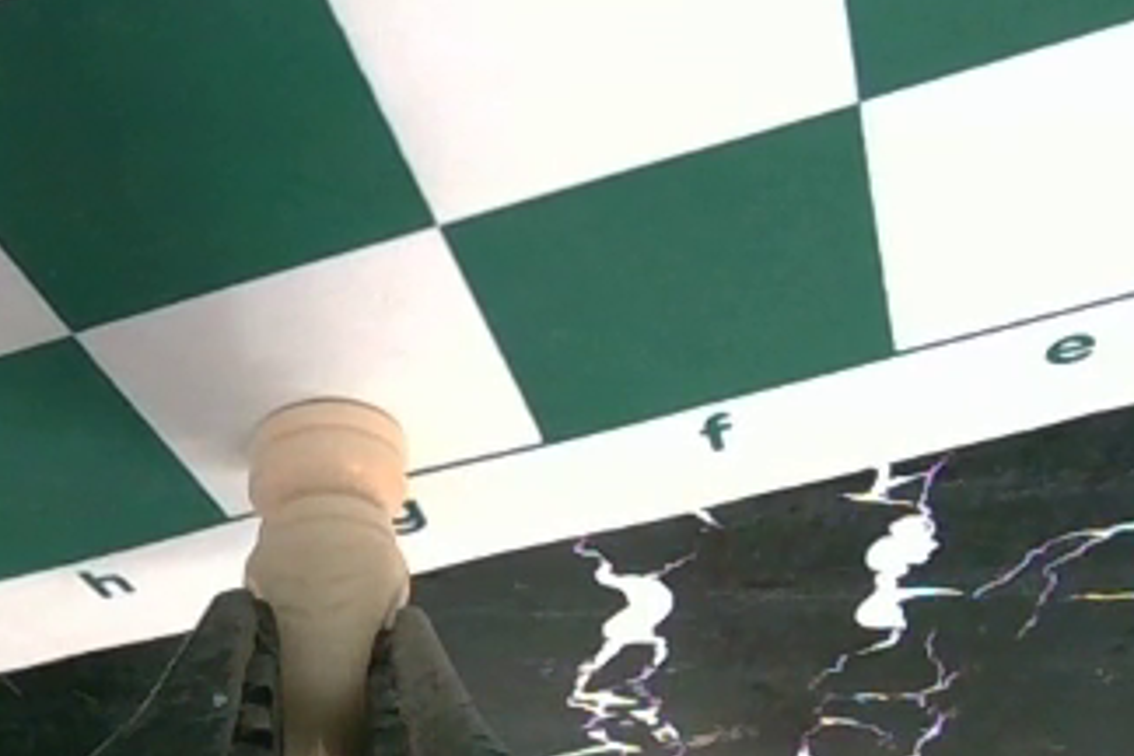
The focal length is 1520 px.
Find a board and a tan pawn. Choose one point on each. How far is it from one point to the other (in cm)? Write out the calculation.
Board: at (729, 40), depth ≈ 12.0 cm
Tan pawn: at (327, 442), depth ≈ 15.4 cm
Difference in the image plane ≈ 4.5 cm
Depth difference = 15.4 − 12.0 = 3.4 cm
Distance = √(difference in the image plane² + depth difference²) = √(4.5² + 3.4²) = 5.6 cm
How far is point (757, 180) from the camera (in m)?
0.132
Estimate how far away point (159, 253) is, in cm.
13.7
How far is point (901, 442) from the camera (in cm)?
16.6
